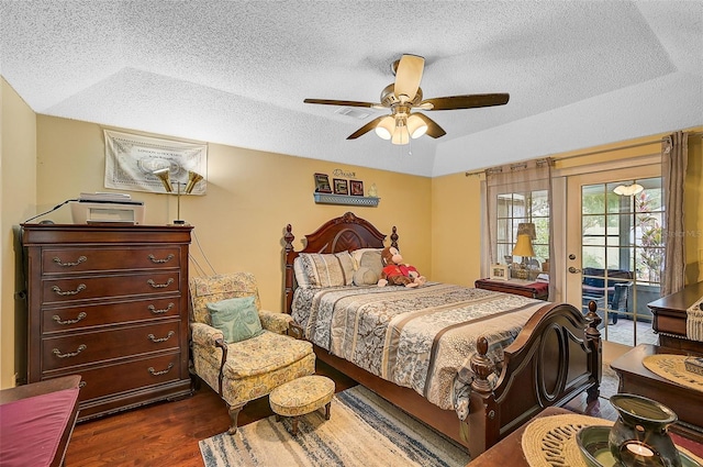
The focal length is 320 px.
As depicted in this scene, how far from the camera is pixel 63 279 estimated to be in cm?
223

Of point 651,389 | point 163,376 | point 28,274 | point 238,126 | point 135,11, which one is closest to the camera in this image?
point 651,389

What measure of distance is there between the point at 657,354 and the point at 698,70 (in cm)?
227

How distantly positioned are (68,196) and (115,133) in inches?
25.6

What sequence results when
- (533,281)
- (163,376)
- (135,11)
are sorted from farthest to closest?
(533,281)
(163,376)
(135,11)

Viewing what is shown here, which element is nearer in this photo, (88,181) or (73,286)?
(73,286)

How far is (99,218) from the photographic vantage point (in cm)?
241

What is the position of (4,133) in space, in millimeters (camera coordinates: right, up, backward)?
(-2112, 609, -1948)

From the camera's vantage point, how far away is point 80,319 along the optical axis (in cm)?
228

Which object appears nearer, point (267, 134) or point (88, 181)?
point (88, 181)

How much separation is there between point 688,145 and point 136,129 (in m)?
4.93

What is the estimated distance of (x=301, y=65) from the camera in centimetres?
238

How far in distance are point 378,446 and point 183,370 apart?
168 centimetres

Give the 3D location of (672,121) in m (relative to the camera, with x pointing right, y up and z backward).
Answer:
(2.86, 1.00, -2.85)

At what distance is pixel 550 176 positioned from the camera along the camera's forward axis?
3.70 meters

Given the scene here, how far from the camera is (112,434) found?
2172mm

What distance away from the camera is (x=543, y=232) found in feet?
12.7

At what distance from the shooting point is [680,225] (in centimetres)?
278

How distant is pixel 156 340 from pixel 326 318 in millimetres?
1388

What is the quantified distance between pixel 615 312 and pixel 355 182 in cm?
326

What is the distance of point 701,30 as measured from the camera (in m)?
1.88

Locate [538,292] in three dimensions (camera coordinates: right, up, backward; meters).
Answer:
(2.12, -0.67, -3.62)

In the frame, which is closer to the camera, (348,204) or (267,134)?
(267,134)
